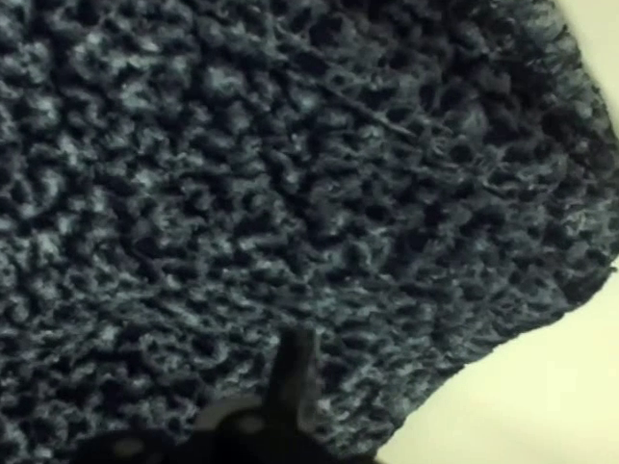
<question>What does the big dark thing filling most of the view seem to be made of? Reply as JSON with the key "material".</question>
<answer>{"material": "fuzzy, textured fabric, possibly fleece"}</answer>
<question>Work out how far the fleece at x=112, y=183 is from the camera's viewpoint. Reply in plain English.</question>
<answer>25.2 cm.</answer>
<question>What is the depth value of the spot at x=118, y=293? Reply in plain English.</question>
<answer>Maybe 27.0 cm.</answer>
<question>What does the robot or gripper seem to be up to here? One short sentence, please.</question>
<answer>It seems to be reaching toward or handling a piece of fabric.</answer>
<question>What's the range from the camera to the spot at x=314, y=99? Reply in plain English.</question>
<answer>I'd say 22.8 cm.</answer>
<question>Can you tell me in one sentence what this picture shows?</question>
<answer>A close-up of a dark blue-grey, bumpy, fuzzy piece of material on a pale surface, with a dark, blurry gripper part at the bottom.</answer>
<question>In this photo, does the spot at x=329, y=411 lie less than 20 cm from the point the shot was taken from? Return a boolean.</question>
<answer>false</answer>
